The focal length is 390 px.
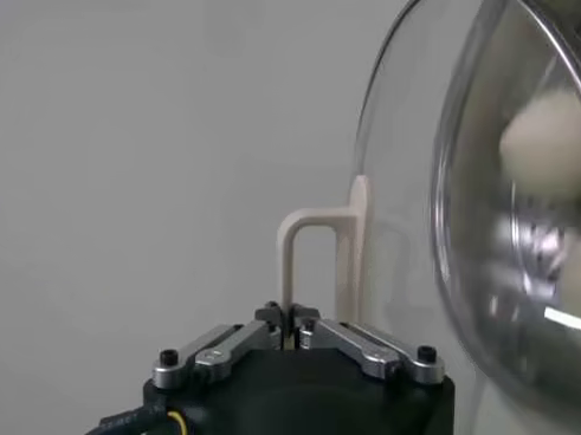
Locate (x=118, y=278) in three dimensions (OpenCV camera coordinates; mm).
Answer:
(-265, 94, 581)

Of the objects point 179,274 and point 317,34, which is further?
point 179,274

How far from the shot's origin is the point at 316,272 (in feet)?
1.907

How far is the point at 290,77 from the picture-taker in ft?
1.762

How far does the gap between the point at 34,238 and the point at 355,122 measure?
50.9cm

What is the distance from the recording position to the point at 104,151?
0.553 m

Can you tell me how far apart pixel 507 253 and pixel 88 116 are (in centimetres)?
54.5

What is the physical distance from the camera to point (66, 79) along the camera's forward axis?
21.16 inches

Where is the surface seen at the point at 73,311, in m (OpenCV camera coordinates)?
(-0.342, 0.148, 0.587)

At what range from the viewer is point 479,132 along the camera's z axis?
34.5 centimetres

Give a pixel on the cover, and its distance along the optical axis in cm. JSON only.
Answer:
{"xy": [415, 238], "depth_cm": 56.3}

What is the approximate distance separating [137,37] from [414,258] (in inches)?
19.56

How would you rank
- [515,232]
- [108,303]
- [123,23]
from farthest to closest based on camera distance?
[108,303] > [123,23] > [515,232]

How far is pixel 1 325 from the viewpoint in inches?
23.17

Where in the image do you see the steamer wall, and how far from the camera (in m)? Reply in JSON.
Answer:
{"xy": [528, 224], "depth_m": 0.308}

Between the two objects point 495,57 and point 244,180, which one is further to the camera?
point 244,180

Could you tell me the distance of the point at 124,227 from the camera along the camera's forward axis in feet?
1.867

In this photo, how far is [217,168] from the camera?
1.826 feet

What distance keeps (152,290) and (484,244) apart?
0.459 m
